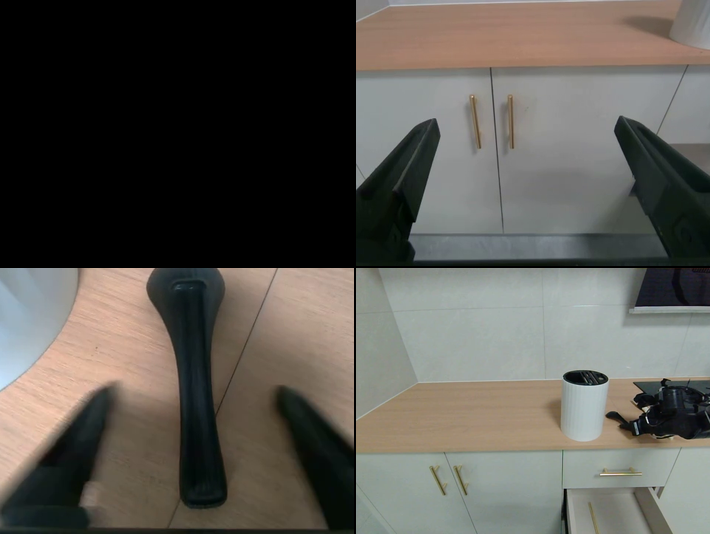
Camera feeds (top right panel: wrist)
**The surface at column 449, row 88 or the surface at column 703, row 141: which one is nearer the camera?**
The surface at column 449, row 88.

**Please tell me the depth of the cabinet doors near column 496, row 184 as seen from the camera. (in mm)**
697 mm.

**Is the surface at column 672, row 52 less than 800 mm out from the lens? (yes/no)**
Yes

**What's the length of the vector from the surface at column 672, row 52 to the cabinet doors near column 496, row 184, in mm?**
That's roughly 530 mm.

**In this picture, how far from the camera is the surface at column 572, row 180, in mm?**
It's roughly 715 mm from the lens.

